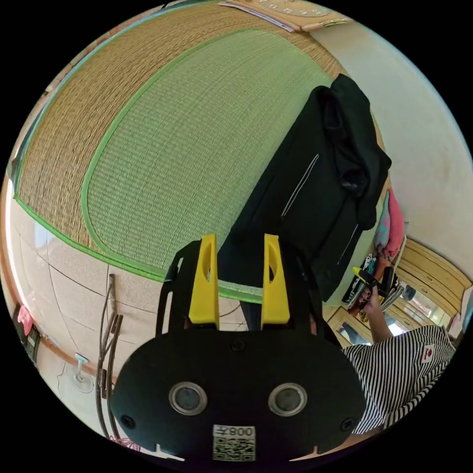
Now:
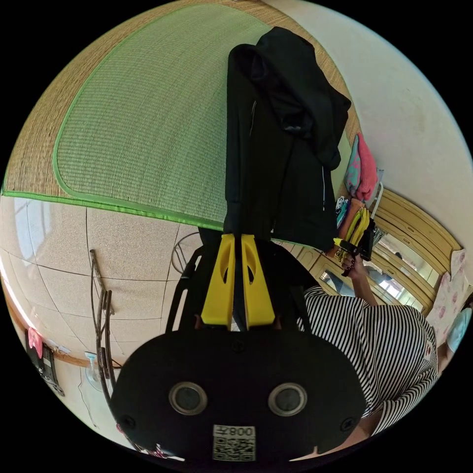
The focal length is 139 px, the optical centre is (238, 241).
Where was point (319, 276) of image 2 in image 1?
[336, 328]
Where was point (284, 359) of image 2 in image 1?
on the gripper
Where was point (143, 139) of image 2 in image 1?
[207, 209]
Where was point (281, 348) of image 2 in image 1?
on the gripper
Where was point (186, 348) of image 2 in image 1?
on the gripper
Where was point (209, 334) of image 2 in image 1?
on the gripper
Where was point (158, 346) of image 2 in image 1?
on the gripper
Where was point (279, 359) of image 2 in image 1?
on the gripper
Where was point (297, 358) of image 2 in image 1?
on the gripper
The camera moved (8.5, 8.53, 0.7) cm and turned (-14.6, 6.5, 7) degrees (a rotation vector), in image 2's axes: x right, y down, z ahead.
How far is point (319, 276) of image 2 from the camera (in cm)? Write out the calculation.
Match in image 1: (336, 328)
Lens distortion: too large to triangulate
Depth by eye ≈ 128.6 cm
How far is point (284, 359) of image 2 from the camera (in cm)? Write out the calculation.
Match in image 1: it moves with the camera, so can't triangulate
Depth by eye ≈ 4.1 cm
